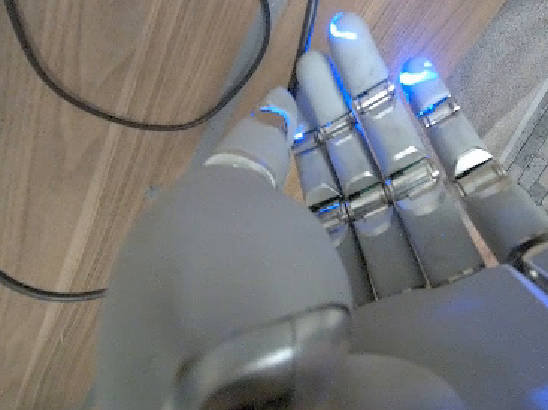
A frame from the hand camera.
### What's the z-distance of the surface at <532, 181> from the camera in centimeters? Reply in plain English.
The camera is separated from the surface at <532, 181> by 35.2 cm.

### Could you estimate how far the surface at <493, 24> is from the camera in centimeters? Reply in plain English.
The camera sees the surface at <493, 24> at a depth of 39.5 cm.

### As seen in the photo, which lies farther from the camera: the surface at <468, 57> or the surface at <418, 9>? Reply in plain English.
Of the surface at <468, 57> and the surface at <418, 9>, the more remote from the camera is the surface at <468, 57>.

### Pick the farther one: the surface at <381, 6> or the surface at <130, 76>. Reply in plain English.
Between the surface at <130, 76> and the surface at <381, 6>, the one that lies farther from the camera is the surface at <381, 6>.

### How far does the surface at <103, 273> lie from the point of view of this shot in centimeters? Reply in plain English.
The surface at <103, 273> appears at a camera distance of 38.5 cm.

